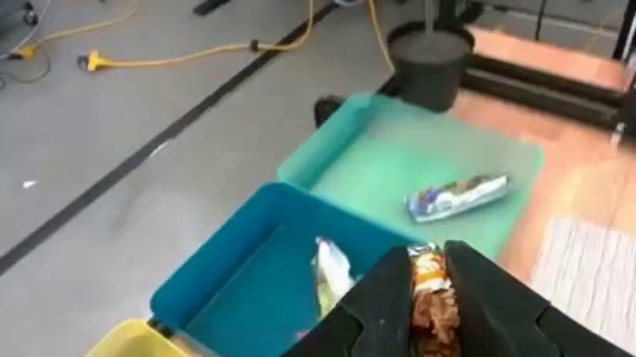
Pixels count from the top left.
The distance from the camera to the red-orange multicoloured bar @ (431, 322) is 8.4 cm.
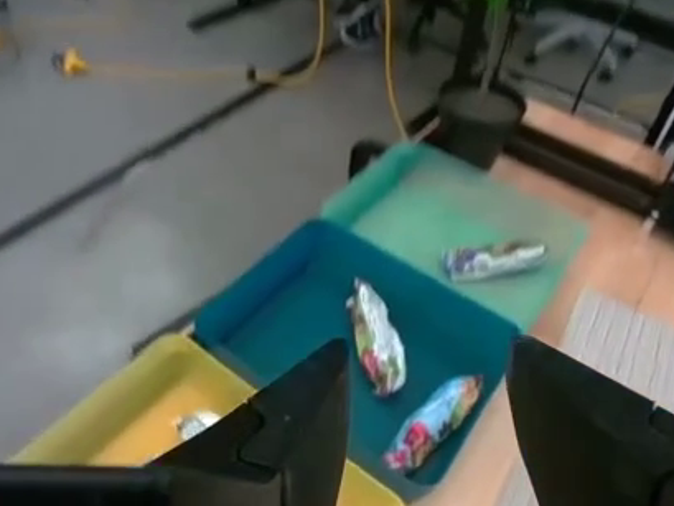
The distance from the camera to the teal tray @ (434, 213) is 69.3 cm.
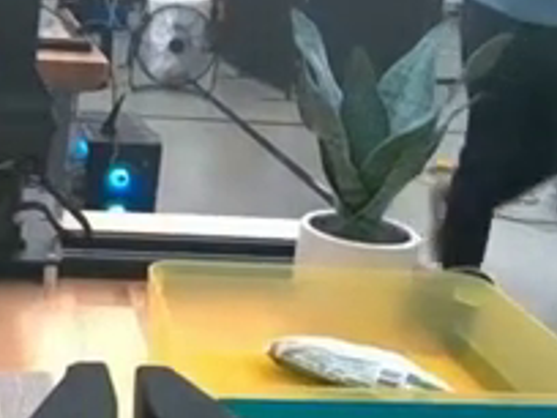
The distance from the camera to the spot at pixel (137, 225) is 92.4 cm.
